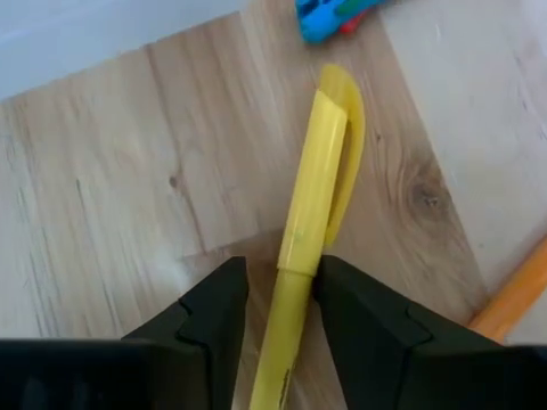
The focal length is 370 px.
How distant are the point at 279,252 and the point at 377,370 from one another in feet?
0.133

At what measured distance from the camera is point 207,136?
0.104m

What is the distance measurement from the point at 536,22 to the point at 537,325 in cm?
8.5

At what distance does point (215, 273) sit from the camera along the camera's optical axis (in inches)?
3.52

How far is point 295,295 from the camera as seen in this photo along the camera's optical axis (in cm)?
9.3

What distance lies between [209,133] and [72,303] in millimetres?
60

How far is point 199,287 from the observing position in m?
0.080

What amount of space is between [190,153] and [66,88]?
0.138 ft

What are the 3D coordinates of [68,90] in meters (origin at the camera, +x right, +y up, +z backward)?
(-0.060, 0.034, -0.104)

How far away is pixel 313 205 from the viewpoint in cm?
9.6

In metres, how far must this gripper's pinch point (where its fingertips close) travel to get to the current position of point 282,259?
0.016

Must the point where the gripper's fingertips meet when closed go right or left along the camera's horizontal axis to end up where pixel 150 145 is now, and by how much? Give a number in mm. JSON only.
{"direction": "left", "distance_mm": 38}

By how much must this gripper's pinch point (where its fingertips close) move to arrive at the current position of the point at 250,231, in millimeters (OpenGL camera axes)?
(-10, 13, 8)

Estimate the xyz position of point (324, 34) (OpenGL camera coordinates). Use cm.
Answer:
(1.4, 4.8, -10.6)

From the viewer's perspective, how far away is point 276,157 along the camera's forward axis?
4.10 inches

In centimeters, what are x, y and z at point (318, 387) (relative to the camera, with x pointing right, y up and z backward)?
(1.2, -4.8, -9.7)

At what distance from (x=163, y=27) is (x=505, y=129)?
101mm

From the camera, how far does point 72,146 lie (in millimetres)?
102

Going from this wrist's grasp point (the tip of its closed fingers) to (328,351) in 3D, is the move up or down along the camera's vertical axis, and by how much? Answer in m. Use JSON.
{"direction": "down", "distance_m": 0.018}

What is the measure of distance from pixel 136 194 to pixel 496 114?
4.08 inches

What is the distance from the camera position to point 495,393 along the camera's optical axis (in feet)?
0.135

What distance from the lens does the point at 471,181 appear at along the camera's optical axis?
4.12 inches
